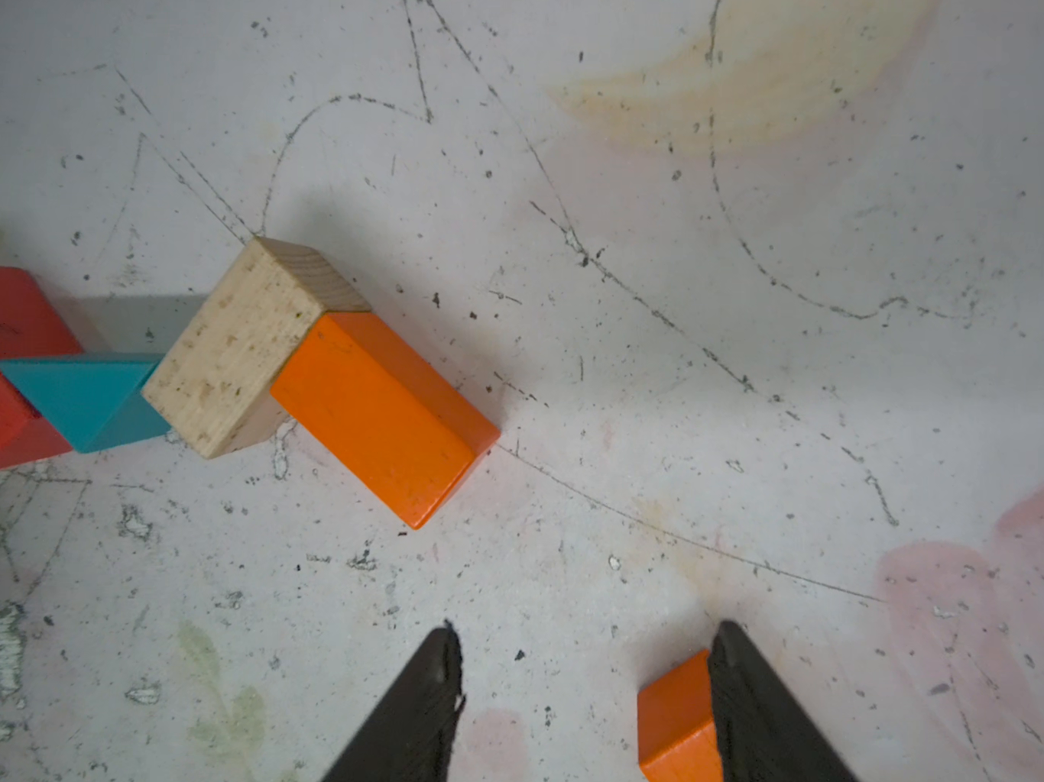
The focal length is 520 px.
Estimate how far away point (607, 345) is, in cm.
17.1
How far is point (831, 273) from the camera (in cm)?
16.2
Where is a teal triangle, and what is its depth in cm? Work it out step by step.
Location: (82, 399)
Edge pixels: (81, 354), (87, 452)
Size in pixels = √((87 − 81)² + (452 − 354)²) = 98 px
Real size ≈ 2.8 cm
Depth = focal length × real size / size in pixels = 520 × 2.8 / 98 = 14.9 cm
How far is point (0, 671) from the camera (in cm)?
20.5
